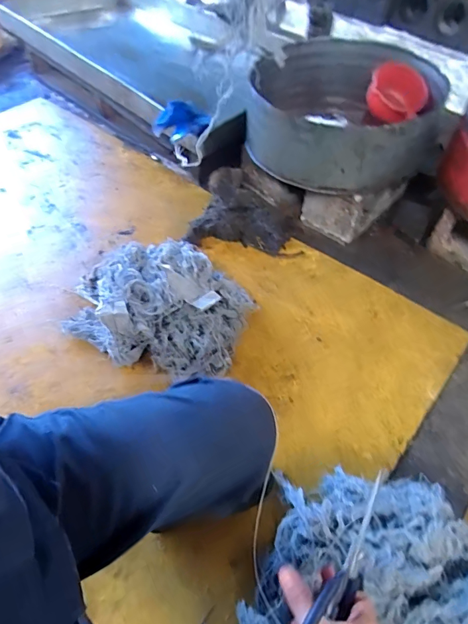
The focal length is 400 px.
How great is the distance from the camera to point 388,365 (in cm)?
97.7

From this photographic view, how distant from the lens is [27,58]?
1902 millimetres

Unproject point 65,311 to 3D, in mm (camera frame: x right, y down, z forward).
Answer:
(-457, -3, 1082)

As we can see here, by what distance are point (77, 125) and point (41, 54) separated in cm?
40.5

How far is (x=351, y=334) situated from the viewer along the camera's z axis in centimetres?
103.5

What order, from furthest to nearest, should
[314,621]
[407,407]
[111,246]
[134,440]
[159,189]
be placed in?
[159,189] → [111,246] → [407,407] → [134,440] → [314,621]

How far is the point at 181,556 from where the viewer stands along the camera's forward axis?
75.1cm

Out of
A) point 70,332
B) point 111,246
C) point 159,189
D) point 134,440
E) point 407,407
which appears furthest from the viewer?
point 159,189

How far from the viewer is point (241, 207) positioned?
1.29 meters

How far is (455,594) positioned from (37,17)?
99.56 inches

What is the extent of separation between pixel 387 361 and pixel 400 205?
1.961ft

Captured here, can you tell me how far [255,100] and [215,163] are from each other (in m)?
0.29

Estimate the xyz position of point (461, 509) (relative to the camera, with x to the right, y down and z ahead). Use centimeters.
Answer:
(44.6, 38.8, 78.3)

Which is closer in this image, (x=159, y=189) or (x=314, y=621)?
(x=314, y=621)

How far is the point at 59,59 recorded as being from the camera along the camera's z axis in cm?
164.8

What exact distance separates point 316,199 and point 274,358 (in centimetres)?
51.4

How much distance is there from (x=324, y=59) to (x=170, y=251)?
2.660ft

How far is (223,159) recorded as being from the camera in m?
1.33

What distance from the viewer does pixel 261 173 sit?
126.2 centimetres

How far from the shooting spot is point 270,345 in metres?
1.02

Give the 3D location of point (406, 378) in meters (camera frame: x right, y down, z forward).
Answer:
(0.414, 0.160, 0.954)

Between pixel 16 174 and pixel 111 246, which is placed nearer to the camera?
pixel 111 246

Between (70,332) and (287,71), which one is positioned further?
(287,71)
